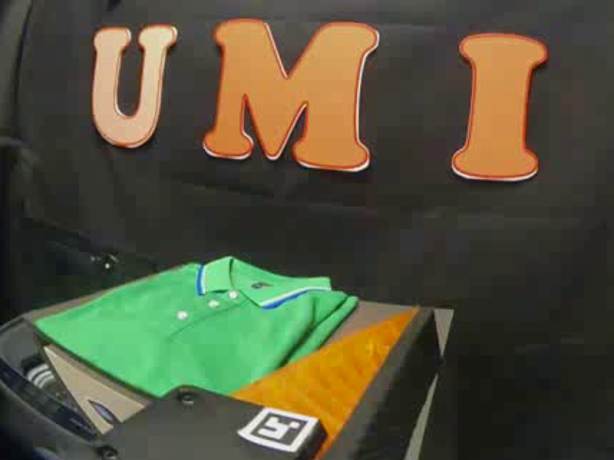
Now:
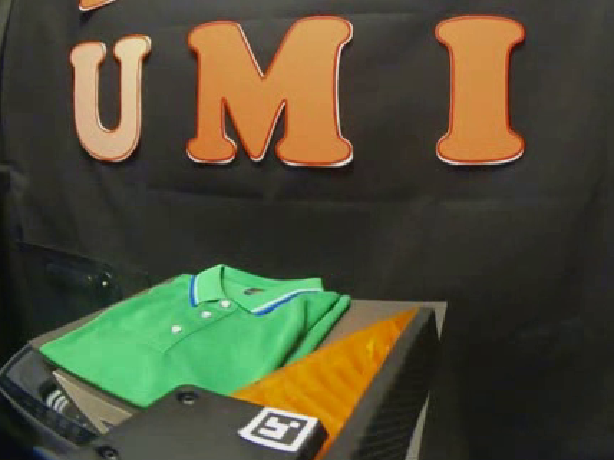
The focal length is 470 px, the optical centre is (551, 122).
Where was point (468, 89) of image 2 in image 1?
[487, 105]
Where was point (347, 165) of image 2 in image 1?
[363, 171]
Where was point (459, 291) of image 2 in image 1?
[465, 303]
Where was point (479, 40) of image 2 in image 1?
[502, 58]
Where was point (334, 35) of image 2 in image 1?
[361, 42]
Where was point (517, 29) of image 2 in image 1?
[540, 50]
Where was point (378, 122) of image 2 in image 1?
[396, 131]
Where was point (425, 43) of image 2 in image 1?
[449, 57]
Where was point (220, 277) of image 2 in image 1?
[228, 268]
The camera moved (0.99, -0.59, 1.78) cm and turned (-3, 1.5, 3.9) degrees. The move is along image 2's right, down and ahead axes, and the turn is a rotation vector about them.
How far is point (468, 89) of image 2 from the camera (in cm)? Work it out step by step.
In image 1: (487, 105)
Lens distortion: small
With the camera's turn undone = (487, 105) rotated by (3, -1.5, -3.9) degrees = (472, 85)
Parallax in x = 472 - 468 = 4 px, too small to triangulate
Estimated depth ≈ 102.4 cm
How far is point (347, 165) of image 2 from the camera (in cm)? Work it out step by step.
In image 1: (363, 171)
Lens distortion: too large to triangulate
Estimated depth ≈ 94.4 cm
